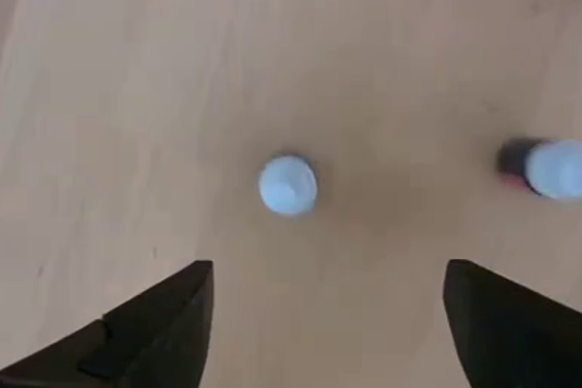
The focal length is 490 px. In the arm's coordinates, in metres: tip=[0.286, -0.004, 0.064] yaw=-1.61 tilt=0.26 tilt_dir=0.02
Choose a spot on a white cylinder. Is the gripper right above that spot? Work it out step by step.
White cylinder: at (570, 173)
Going straight down, the gripper lands at: (302, 231)
Error right in the picture ~ 0.077 m
Error up in the picture ~ 0.023 m
Picture right, in the arm's axes = (cos(yaw), sin(yaw)) = (cos(-1.61), sin(-1.61)) = (-0.039, -0.999)
Picture up, in the arm's axes = (-sin(yaw), cos(yaw)) = (0.999, -0.039)
Move = error right * picture right + error up * picture up = 0.077 * (-0.039, -0.999) + 0.023 * (0.999, -0.039) = (0.020, -0.078) m
Goal = tip + move = (0.286, -0.004) + (0.020, -0.078) = (0.306, -0.082) m
Length of the move = sqrt(0.020**2 + (-0.078)**2) = 0.081 m
Lined up (within 0.02 m)? 0.081 >= 0.02, so no
